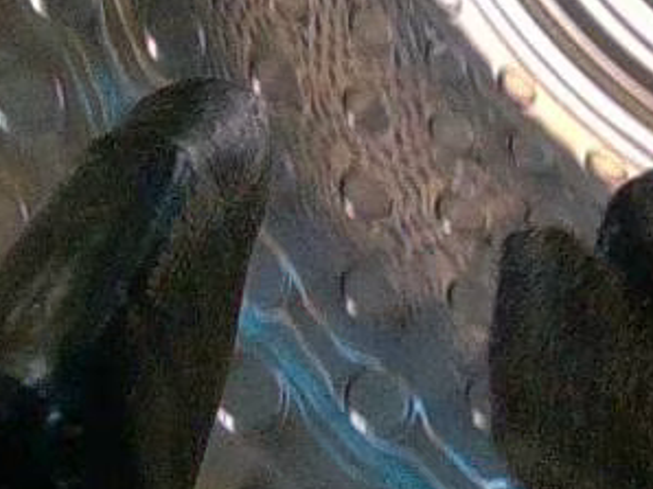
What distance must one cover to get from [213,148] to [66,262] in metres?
0.021

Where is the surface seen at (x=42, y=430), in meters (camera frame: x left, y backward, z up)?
(0.018, -0.060, -0.012)

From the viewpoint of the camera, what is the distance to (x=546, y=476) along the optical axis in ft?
0.312

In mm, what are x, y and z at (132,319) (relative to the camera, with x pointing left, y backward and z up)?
(13, -66, -5)

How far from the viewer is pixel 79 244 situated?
0.216 ft

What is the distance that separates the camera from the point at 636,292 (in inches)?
3.93

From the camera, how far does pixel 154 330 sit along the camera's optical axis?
6.9 cm

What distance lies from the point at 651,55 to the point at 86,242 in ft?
1.263

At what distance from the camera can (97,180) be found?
2.83 inches

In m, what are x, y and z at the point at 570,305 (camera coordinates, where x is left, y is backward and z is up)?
(-0.028, -0.102, -0.007)

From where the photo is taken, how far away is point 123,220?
0.068 m

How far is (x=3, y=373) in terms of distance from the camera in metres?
0.060

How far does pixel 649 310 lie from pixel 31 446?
66mm

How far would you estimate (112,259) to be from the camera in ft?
0.215

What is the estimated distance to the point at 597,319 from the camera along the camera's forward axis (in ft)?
0.325
